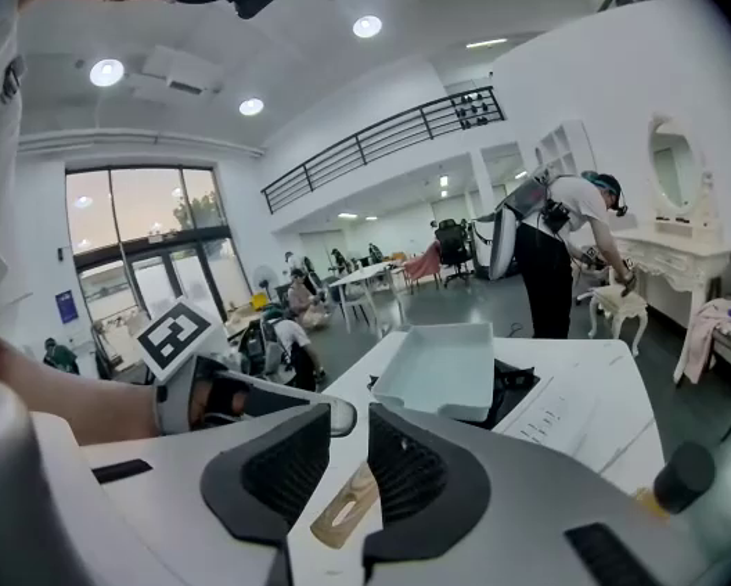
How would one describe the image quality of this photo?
The image has strong wide-angle distortion and appears somewhat soft, with little fine detail in the background.
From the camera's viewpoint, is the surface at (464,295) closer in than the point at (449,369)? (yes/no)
No.
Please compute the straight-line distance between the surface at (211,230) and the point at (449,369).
530cm.
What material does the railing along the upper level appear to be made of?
The railing appears to be made of dark-coloured metal.
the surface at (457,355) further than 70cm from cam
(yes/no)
No.
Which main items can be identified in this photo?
The photo shows gripper jaws, a white table with a pale tray, a black-and-white square marker, several people, an office chair, and a vanity table with an oval mirror.
